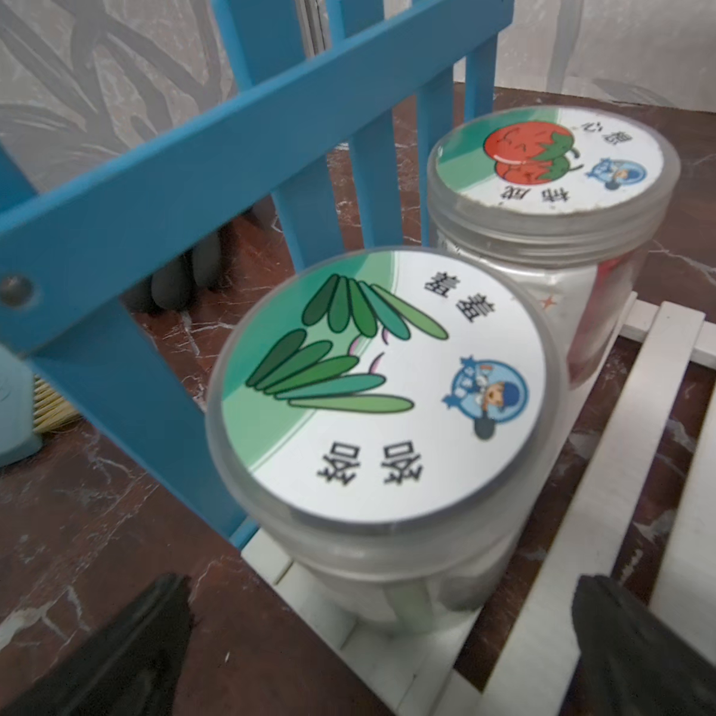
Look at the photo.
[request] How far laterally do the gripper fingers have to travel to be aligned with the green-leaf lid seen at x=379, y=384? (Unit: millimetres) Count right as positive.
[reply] -1
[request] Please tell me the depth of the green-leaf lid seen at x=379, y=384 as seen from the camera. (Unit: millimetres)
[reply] 90
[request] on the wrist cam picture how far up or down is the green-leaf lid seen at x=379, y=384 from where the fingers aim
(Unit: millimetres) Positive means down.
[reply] -43
